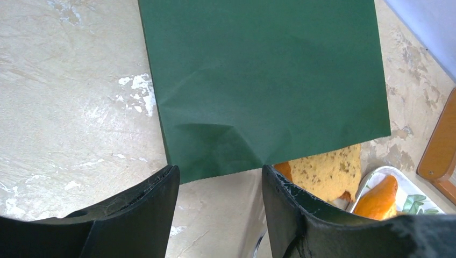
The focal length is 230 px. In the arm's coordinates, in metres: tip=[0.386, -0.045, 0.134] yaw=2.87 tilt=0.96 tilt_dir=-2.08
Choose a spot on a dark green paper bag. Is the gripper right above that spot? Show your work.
Dark green paper bag: pixel (266, 67)
Going straight down, the gripper lands at: (202, 164)
Error right in the picture ≈ 0.054 m
Error up in the picture ≈ 0.087 m
Picture right, in the arm's axes = (cos(yaw), sin(yaw)) = (cos(2.87), sin(2.87)) = (-0.963, 0.268)
Picture up, in the arm's axes = (-sin(yaw), cos(yaw)) = (-0.268, -0.963)
Move = error right × picture right + error up × picture up = 0.054 × (-0.963, 0.268) + 0.087 × (-0.268, -0.963) = (-0.075, -0.069) m
Goal = tip + move = (0.386, -0.045) + (-0.075, -0.069) = (0.311, -0.114) m
Distance to move = √((-0.075)² + (-0.069)²) = 0.102 m
Lined up (within 0.02 m)? 0.102 ≥ 0.02, so no
